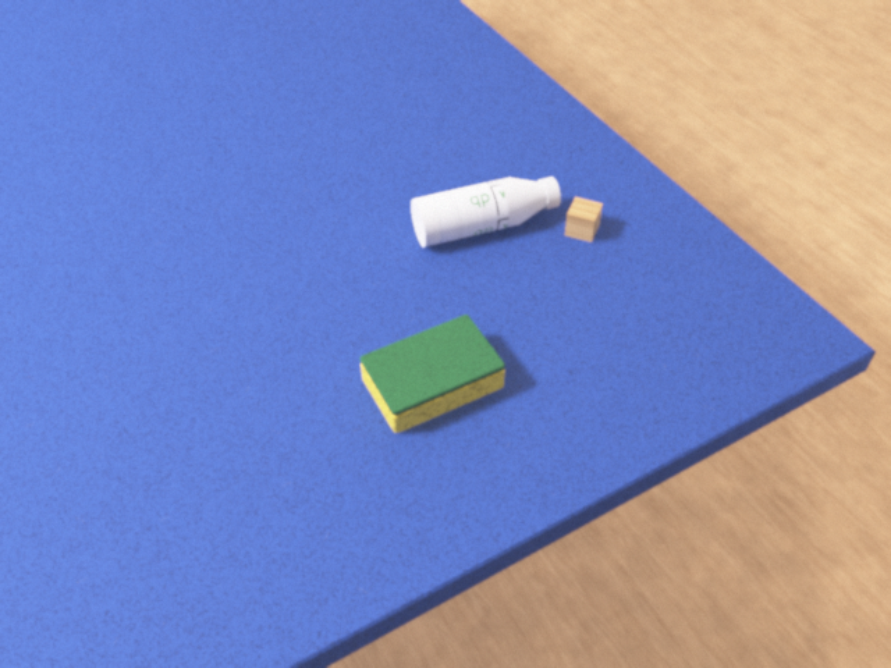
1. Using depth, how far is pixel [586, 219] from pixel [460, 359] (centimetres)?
21.5
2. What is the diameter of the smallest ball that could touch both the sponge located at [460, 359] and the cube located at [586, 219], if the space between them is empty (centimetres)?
16.5
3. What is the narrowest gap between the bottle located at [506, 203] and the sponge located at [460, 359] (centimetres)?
11.0
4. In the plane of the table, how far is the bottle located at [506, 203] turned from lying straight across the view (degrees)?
18
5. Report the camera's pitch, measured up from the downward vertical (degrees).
42
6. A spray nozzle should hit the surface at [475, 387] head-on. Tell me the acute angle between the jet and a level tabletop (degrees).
1
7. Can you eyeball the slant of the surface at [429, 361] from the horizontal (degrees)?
0
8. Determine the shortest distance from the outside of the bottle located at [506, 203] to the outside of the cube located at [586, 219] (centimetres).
1.3
